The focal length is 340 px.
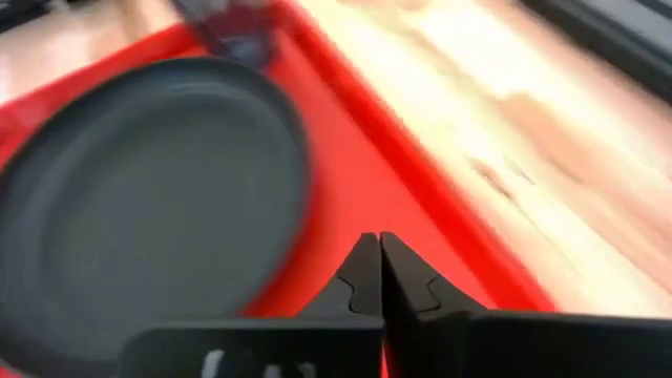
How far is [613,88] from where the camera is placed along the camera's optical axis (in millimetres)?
256

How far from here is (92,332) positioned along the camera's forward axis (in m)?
0.212

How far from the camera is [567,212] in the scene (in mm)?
218

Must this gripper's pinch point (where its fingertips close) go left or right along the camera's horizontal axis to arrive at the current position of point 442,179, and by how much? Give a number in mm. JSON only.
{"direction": "right", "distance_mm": 58}

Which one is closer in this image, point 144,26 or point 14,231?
point 14,231

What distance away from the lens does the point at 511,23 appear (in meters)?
0.296

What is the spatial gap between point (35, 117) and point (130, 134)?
0.110m

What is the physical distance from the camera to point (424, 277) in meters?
0.074

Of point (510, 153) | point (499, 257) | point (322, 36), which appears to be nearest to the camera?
point (499, 257)

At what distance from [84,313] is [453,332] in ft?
0.832

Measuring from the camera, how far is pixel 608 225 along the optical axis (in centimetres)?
21.1

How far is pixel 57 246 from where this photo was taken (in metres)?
0.242

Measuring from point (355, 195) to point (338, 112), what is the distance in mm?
75

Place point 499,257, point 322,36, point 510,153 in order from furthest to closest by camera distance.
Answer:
point 322,36 > point 510,153 > point 499,257

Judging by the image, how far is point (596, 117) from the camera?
24.6cm

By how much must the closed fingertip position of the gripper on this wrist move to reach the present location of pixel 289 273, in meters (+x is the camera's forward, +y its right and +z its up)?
(0.111, -0.042, -0.034)

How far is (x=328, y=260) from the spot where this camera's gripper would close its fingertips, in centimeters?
11.6

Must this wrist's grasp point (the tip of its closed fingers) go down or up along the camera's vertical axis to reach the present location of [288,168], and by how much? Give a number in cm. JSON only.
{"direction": "up", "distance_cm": 3.5}

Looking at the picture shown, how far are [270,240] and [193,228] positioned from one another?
5.8 centimetres

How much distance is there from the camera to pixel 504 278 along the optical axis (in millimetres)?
192

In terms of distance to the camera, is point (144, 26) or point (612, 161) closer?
point (612, 161)

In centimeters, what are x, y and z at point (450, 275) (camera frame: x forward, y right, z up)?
(20.7, 6.9, -5.1)

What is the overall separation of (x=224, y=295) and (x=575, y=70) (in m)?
0.309

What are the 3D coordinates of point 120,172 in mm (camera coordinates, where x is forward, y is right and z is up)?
(263, -168, 15)

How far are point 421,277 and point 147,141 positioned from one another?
26.8 cm

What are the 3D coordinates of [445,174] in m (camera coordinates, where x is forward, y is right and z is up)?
(0.239, 0.076, 0.012)

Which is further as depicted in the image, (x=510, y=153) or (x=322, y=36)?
(x=322, y=36)
